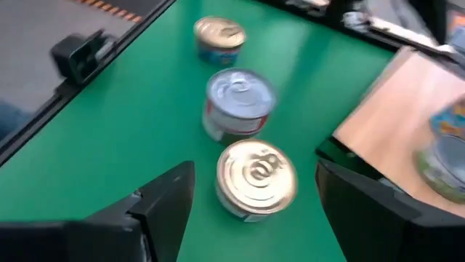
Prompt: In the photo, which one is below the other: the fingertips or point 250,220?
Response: point 250,220

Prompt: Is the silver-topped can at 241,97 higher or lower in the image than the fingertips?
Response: higher

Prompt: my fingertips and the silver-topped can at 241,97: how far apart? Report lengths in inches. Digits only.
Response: 7.3

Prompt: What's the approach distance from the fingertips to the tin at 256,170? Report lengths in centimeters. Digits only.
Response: 11.8

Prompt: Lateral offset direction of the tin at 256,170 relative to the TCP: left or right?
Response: right

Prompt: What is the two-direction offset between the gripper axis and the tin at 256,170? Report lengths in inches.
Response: 0.6 right, 2.7 down

